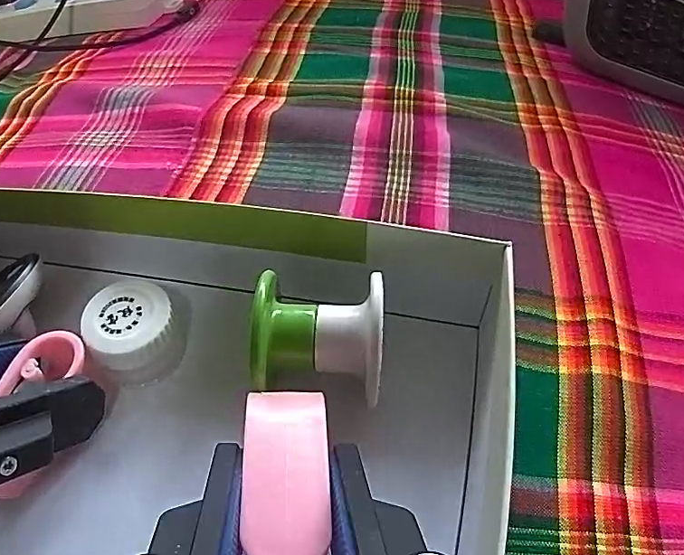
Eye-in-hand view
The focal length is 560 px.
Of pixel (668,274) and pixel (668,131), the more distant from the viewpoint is pixel (668,131).
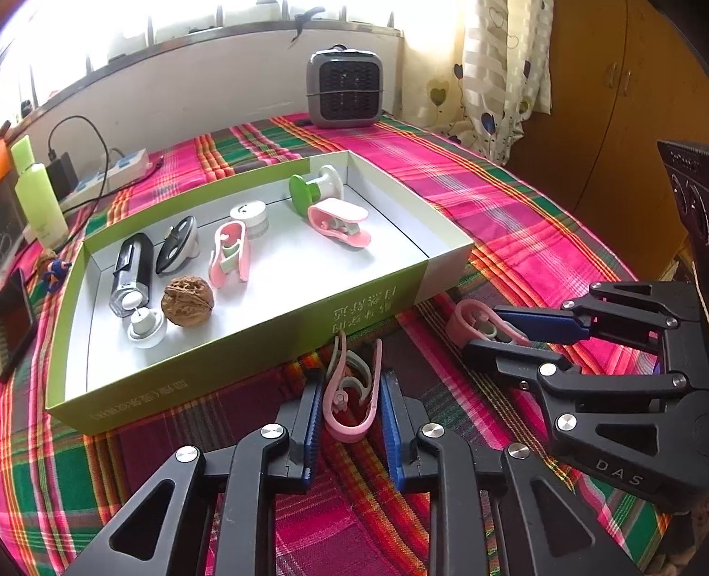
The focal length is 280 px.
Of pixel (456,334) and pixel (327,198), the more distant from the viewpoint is pixel (327,198).
